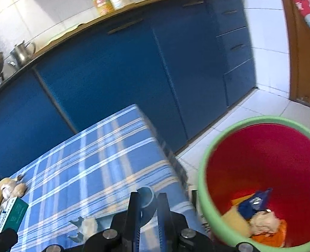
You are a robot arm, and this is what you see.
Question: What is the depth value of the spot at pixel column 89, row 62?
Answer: 616 mm

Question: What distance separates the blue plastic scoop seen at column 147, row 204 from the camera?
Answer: 113 mm

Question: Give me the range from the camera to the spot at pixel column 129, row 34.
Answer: 660 mm

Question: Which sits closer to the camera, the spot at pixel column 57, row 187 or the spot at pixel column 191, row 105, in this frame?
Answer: the spot at pixel column 57, row 187

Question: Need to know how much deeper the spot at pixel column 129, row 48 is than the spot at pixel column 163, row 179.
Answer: 430 mm

